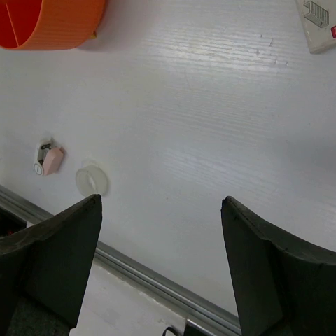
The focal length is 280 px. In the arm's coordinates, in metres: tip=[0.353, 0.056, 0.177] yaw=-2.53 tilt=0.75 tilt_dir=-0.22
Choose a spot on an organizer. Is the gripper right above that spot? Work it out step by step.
Organizer: at (46, 25)
Going straight down, the gripper lands at: (252, 140)
Gap right in the image ≈ -0.183 m
Gap up in the image ≈ 0.109 m
Image right, in the arm's axes = (cos(yaw), sin(yaw)) = (cos(-2.53), sin(-2.53)) = (-0.819, -0.574)
Image up, in the arm's axes = (-sin(yaw), cos(yaw)) = (0.574, -0.819)
Move = gap right * image right + gap up * image up = -0.183 * (-0.819, -0.574) + 0.109 * (0.574, -0.819) = (0.212, 0.016) m
Target = tip + move = (0.353, 0.056) + (0.212, 0.016) = (0.565, 0.072) m
Distance to move = sqrt(0.212^2 + 0.016^2) = 0.213 m
Lined up (within 0.02 m)? 0.213 >= 0.02, so no
